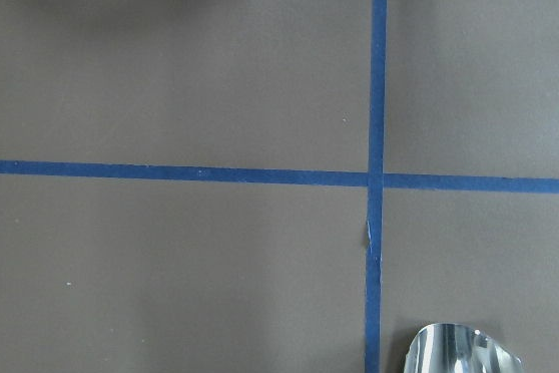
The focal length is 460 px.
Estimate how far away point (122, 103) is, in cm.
33.8
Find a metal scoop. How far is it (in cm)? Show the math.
Location: (450, 354)
Edge pixels: (408, 353), (510, 353)
Apparent span = 510 - 408 = 102 px
Physical span ≈ 6.5 cm
Distance = focal length * physical span / apparent span = 460 * 6.5 / 102 = 29.3 cm
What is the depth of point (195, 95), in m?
0.335
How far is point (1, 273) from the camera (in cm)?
33.6
